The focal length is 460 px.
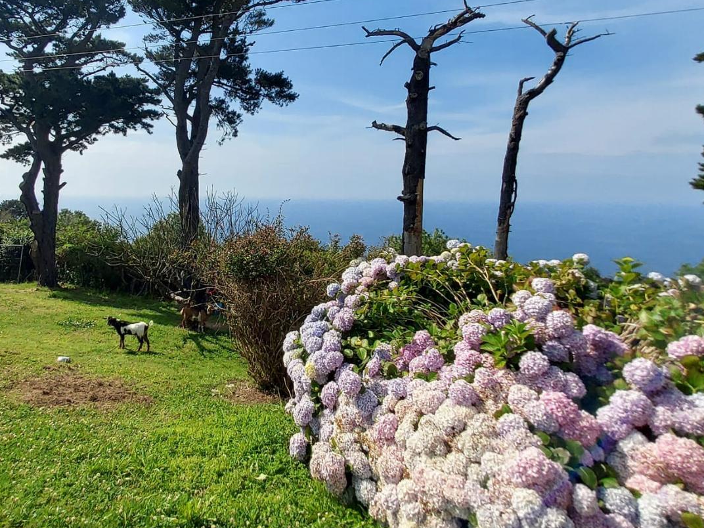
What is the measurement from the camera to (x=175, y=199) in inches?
474

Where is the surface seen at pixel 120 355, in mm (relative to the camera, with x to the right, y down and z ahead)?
(-3502, 1353, 6579)

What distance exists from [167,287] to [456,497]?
11.4 metres

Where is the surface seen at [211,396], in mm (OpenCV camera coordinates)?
(-1644, 1461, 5253)

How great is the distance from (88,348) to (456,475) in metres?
6.40

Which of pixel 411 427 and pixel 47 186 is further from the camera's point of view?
pixel 47 186

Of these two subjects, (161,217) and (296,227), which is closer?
(296,227)

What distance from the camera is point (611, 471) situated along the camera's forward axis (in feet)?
7.39

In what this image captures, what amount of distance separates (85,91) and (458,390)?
1352 cm

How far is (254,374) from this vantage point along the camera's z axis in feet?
18.7

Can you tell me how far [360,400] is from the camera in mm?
3135

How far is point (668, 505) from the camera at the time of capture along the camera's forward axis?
2.02 metres

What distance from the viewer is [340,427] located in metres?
3.17

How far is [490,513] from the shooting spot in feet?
6.91

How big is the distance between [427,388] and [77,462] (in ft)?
8.47

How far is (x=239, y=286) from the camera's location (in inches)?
232

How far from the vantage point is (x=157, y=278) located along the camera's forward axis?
1133cm

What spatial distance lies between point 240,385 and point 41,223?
37.1 ft

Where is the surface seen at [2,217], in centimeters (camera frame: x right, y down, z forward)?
(-1731, -222, 1965)

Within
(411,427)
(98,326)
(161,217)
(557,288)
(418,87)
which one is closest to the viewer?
(411,427)

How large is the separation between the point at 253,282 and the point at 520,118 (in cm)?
498

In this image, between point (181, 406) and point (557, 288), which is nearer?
point (557, 288)

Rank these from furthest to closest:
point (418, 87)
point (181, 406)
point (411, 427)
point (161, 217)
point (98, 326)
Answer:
point (161, 217) → point (98, 326) → point (418, 87) → point (181, 406) → point (411, 427)
